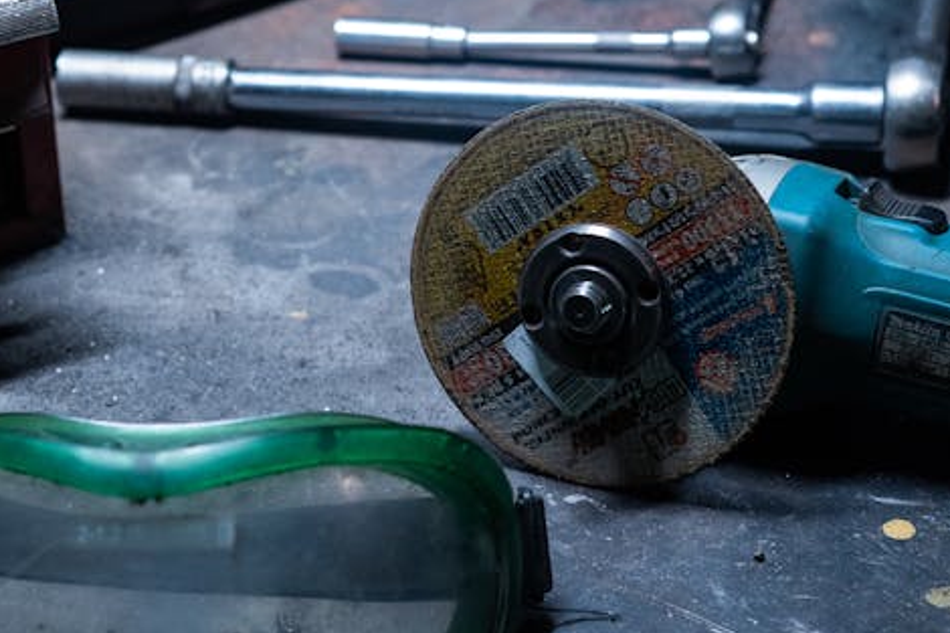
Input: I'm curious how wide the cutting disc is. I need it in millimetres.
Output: ~123 mm
